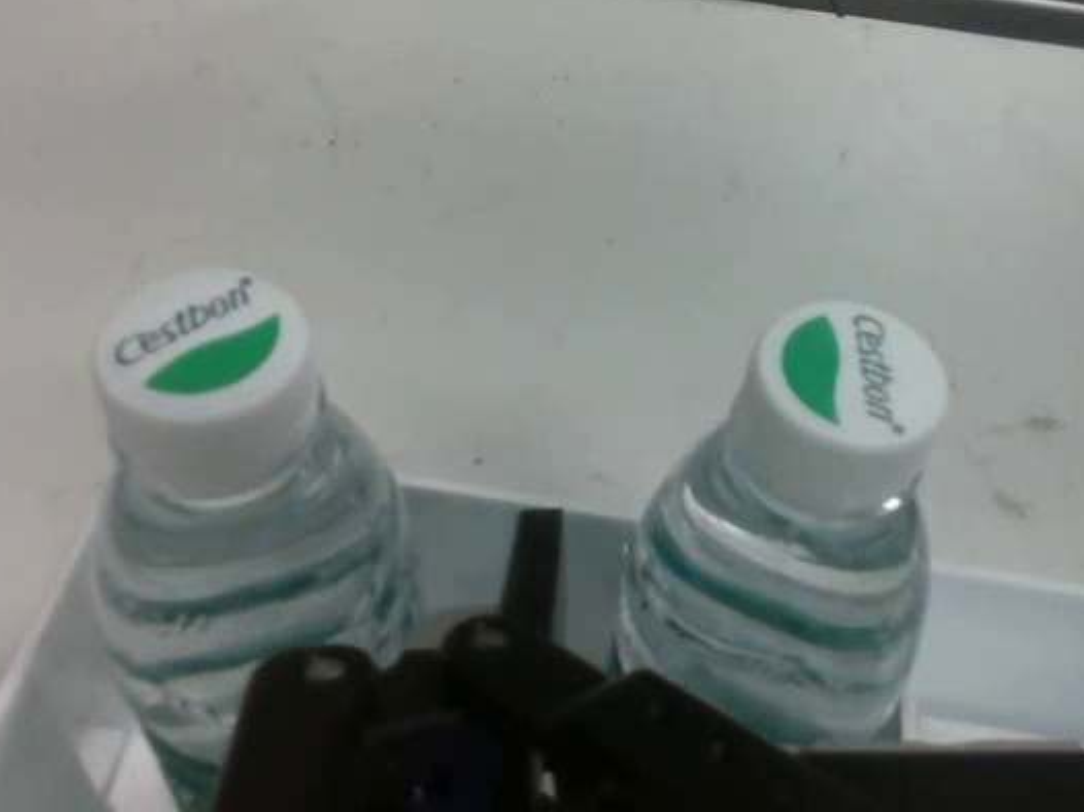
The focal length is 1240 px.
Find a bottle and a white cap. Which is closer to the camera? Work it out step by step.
Bottle: pixel (773, 584), depth ≈ 21.5 cm
White cap: pixel (207, 378), depth ≈ 17.9 cm
Depths: 17.9 < 21.5
Closer: white cap
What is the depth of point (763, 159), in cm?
50.6
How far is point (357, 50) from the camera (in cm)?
52.8
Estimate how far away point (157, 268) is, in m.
0.437
